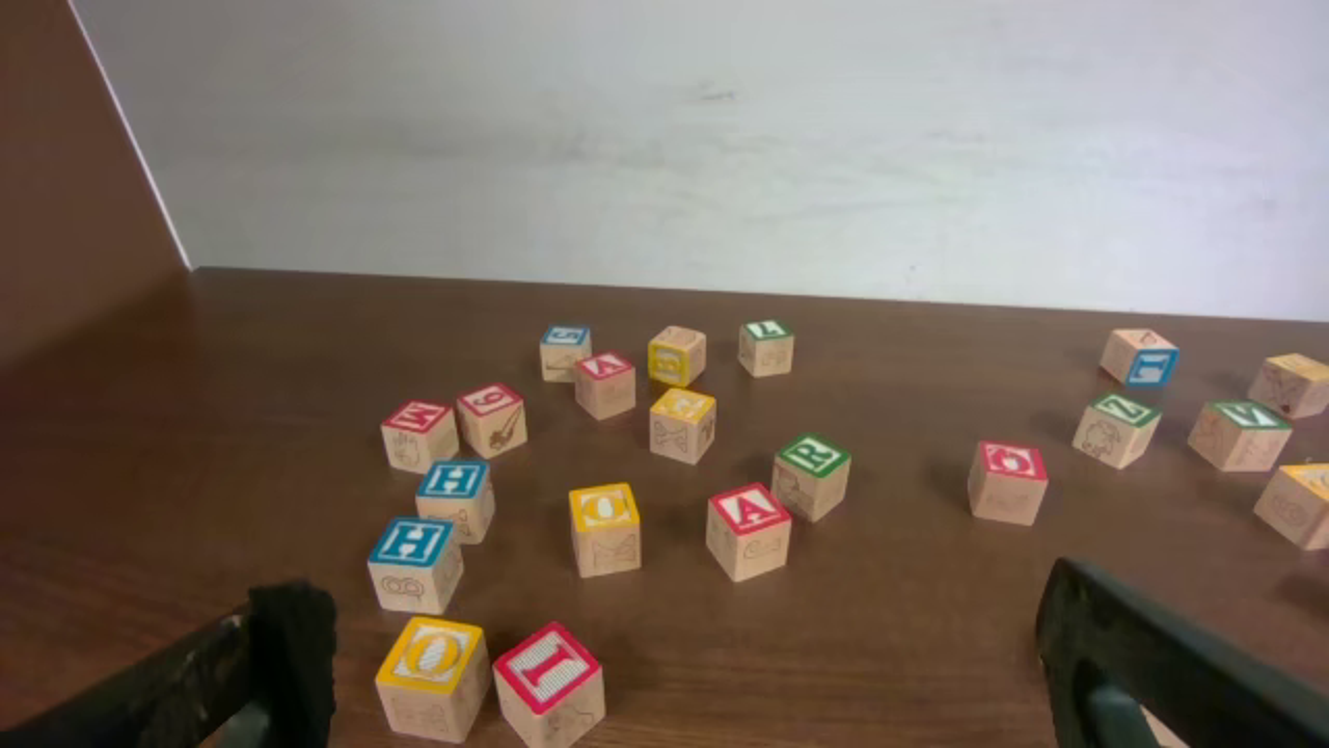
- Which object, the yellow block at x=430, y=653 or the cube at x=750, y=522, has the smaller real-world dimensions?
(A) the cube
(B) the yellow block
- (B) the yellow block
- The yellow block at x=430, y=653 doesn't move. Which way, right or left, does the cube at x=750, y=522 need to travel in the image to reach it?
(A) left
(B) right
- (A) left
- In the picture, does the path from the cube at x=750, y=522 to the yellow block at x=430, y=653 go down or up?
(A) down
(B) up
- (A) down
